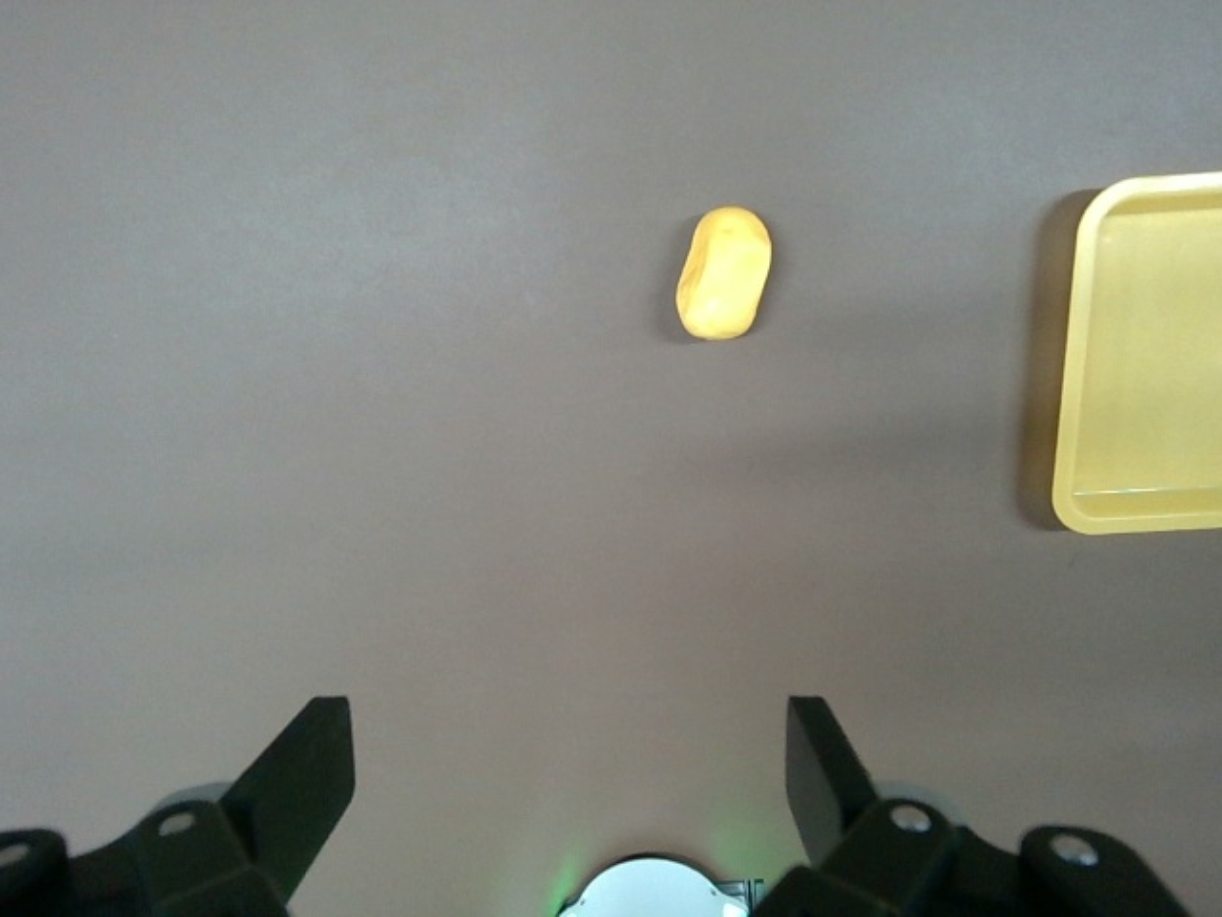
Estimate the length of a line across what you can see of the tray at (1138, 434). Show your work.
Real size ≈ 26.0 cm
Edges: (1137, 178), (1137, 530)
Size in the image = 530 − 178 = 352 px
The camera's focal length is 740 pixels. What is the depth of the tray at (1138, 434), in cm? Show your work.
Distance = focal length × real size ÷ size in the image = 740 × 26.0 ÷ 352 = 54.7 cm
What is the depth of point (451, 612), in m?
0.637
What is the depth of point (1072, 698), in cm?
62.5
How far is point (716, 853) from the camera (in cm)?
68.2
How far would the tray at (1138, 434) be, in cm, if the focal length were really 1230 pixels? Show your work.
Distance = focal length × real size ÷ size in the image = 1230 × 26.0 ÷ 352 = 90.9 cm
